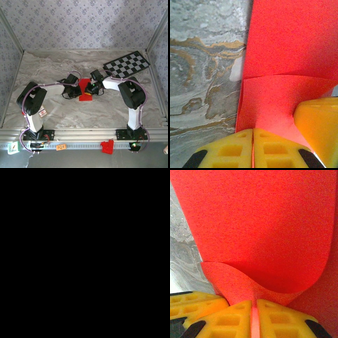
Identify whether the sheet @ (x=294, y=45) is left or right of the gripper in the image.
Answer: For the sheet @ (x=294, y=45), it's right.
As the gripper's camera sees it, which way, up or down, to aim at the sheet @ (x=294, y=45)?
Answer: Needs to go up.
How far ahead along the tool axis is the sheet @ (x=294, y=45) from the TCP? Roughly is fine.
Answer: 17mm ahead.
